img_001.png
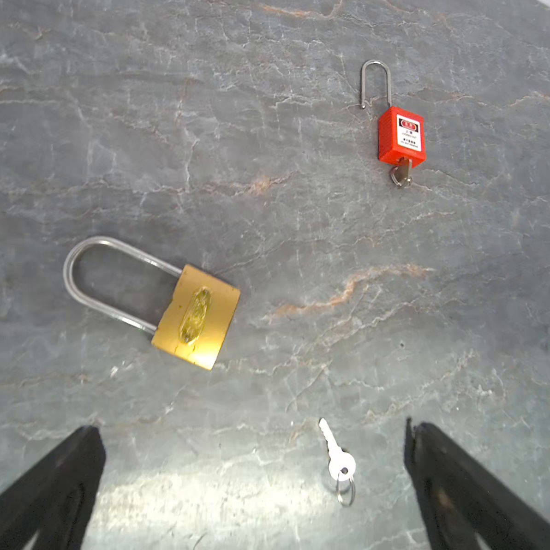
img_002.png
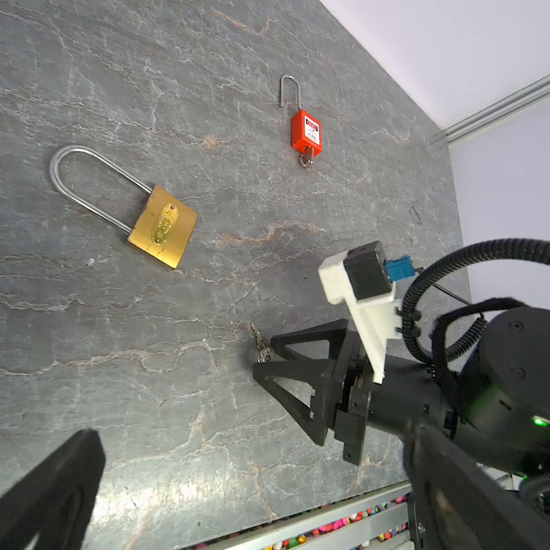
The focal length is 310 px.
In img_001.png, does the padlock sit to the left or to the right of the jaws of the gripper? left
